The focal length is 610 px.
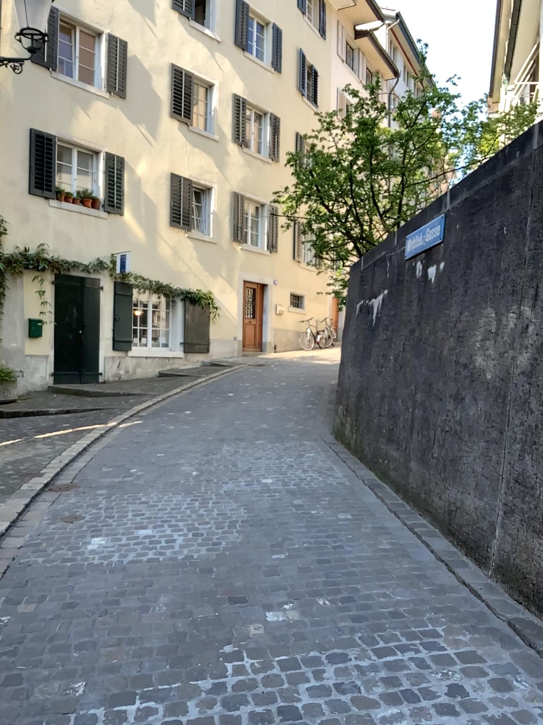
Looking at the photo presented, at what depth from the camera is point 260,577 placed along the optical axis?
10.7 feet

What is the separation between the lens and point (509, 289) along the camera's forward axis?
3426mm

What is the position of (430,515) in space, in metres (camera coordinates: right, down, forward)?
(1.07, 1.06, 4.14)

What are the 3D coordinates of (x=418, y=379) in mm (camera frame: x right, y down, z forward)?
(1120, 146, 4656)

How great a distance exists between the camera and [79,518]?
4258 mm

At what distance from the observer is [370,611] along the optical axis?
287cm

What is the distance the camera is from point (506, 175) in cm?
353

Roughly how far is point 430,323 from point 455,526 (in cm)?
154

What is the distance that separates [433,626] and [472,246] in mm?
2363

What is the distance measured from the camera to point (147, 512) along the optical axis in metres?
4.39

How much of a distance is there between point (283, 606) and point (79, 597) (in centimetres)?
102

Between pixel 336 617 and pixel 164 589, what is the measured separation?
2.98ft

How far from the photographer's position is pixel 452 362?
4.06 meters

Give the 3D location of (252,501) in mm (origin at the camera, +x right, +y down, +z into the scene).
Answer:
(-162, 1088, 4691)

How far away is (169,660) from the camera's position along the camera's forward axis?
2453mm

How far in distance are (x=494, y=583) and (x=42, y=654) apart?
2.18 m

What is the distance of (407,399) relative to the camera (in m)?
4.86

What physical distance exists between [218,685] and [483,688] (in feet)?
3.27
